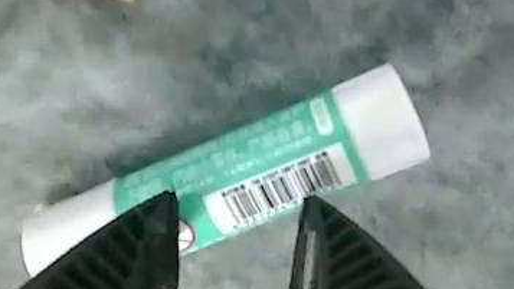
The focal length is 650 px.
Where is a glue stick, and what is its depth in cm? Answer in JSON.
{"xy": [244, 173], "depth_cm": 11.7}
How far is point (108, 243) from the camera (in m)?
0.109
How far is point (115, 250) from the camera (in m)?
0.109
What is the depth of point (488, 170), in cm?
14.0
